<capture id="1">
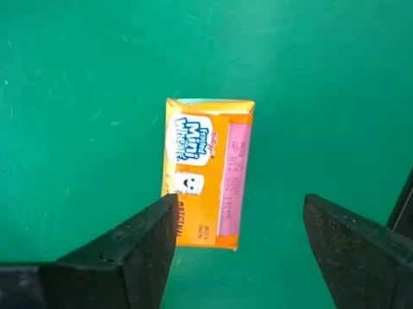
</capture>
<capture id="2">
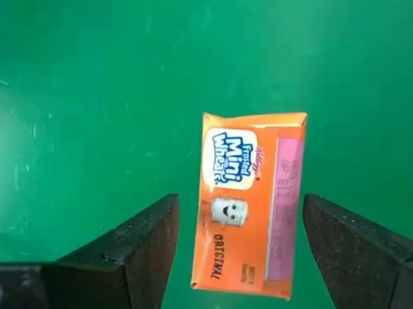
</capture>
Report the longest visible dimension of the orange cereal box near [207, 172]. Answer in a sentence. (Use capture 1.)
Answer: The object referred to as the orange cereal box near [207, 172] is roughly 0.071 metres long.
